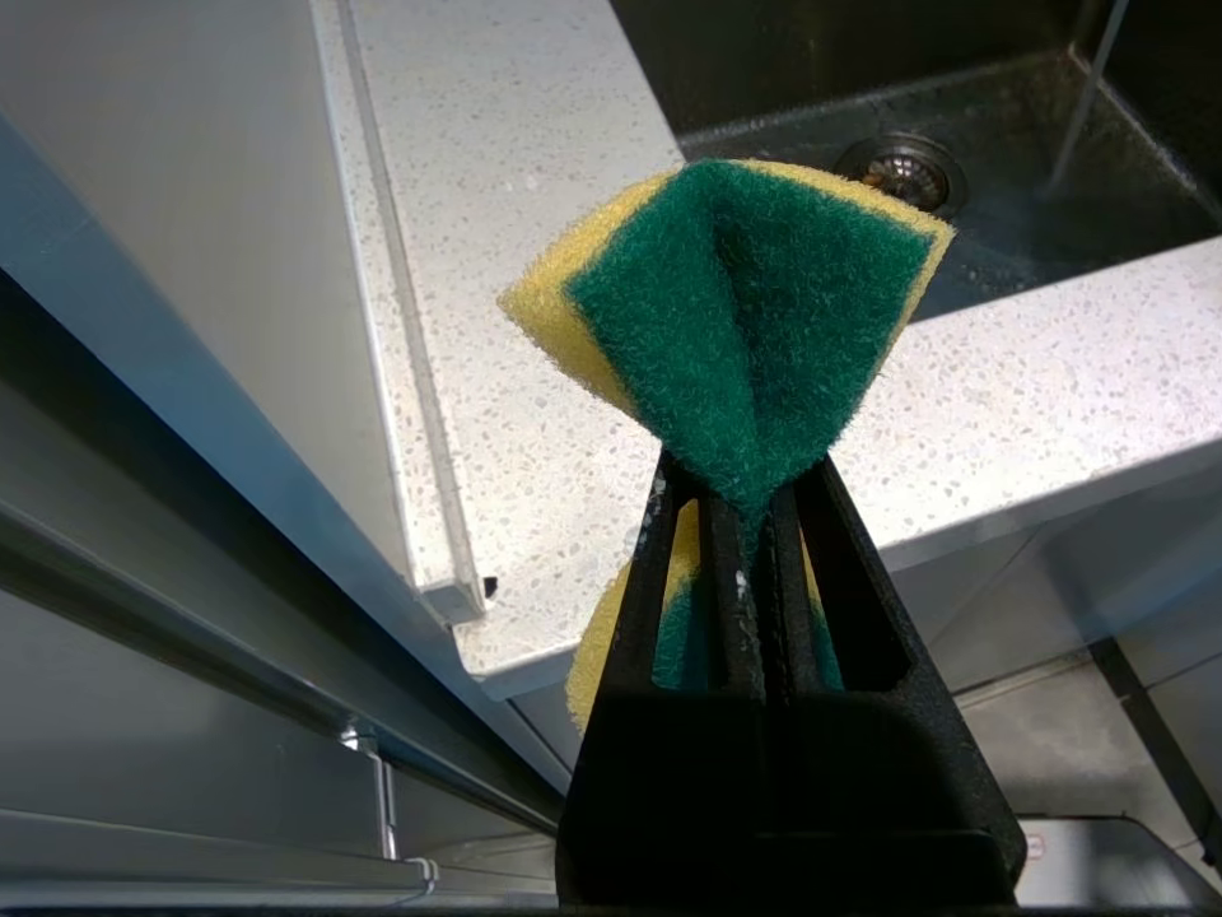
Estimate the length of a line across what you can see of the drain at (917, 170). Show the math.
Physical size ≈ 11.1 cm
Edges: (854, 144), (965, 191)
Size in the image = √((965 - 854)² + (191 - 144)²) = 121 px
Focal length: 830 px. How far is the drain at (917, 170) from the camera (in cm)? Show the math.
Depth = focal length × physical size / size in the image = 830 × 11.1 / 121 = 76.1 cm
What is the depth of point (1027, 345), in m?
0.382
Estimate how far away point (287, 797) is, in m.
0.260
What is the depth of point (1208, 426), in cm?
36.0
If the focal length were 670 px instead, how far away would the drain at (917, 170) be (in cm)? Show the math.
Depth = focal length × physical size / size in the image = 670 × 11.1 / 121 = 61.5 cm
